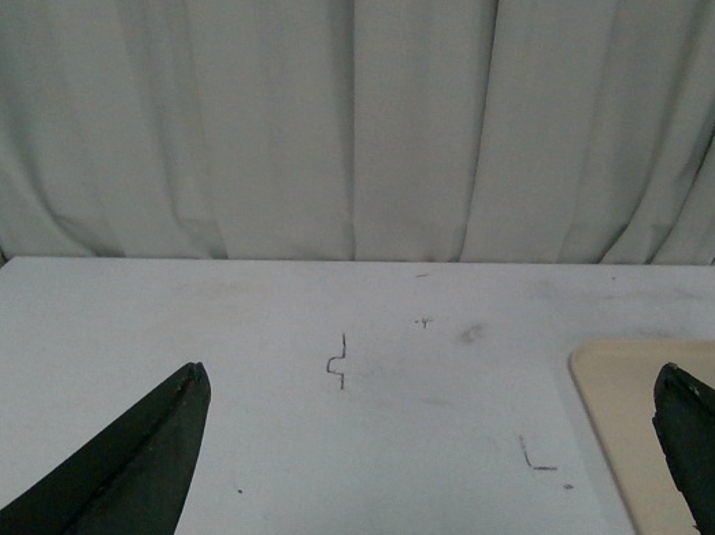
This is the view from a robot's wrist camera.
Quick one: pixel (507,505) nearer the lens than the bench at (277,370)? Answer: yes
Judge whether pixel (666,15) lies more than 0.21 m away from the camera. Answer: yes
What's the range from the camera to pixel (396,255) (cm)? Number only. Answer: 61.2
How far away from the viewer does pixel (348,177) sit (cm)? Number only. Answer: 55.0
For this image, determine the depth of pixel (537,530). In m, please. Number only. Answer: 0.348
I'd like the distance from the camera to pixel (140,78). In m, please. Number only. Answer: 0.486
